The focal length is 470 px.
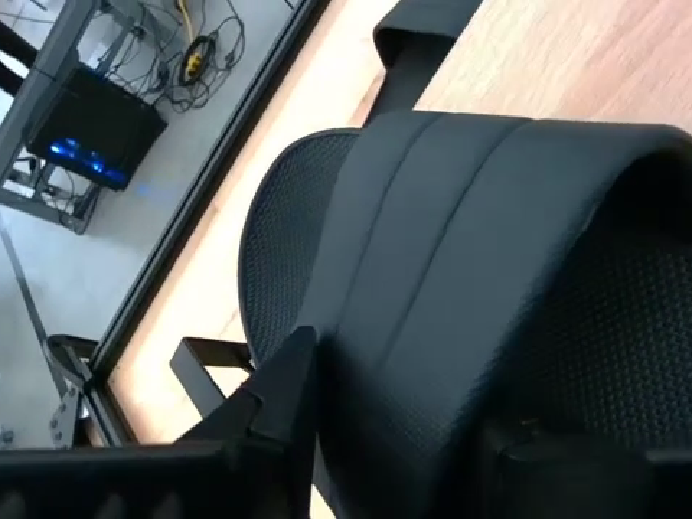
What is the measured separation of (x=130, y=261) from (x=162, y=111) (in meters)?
0.836

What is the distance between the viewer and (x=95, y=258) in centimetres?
233.6

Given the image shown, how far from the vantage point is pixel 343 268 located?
10.1 centimetres

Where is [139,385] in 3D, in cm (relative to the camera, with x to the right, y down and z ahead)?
(-20.5, 12.5, 44.6)

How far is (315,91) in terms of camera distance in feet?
1.431

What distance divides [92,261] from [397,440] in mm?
2625

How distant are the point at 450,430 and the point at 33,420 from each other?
2.735 meters

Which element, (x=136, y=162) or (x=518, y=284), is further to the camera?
(x=136, y=162)

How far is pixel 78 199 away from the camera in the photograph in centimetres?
253.6

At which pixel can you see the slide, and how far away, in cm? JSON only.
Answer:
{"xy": [485, 247], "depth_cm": 7.9}

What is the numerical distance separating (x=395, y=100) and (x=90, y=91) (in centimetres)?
219.3

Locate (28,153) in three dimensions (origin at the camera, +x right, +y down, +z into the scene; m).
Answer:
(-1.586, -0.529, 2.214)

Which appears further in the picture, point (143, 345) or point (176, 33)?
point (176, 33)

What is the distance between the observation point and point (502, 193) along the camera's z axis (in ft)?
0.263

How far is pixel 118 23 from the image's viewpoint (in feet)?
8.006

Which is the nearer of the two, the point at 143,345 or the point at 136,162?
the point at 143,345

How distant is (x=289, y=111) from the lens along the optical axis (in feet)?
1.472

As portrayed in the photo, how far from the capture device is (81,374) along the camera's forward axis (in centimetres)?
46.3
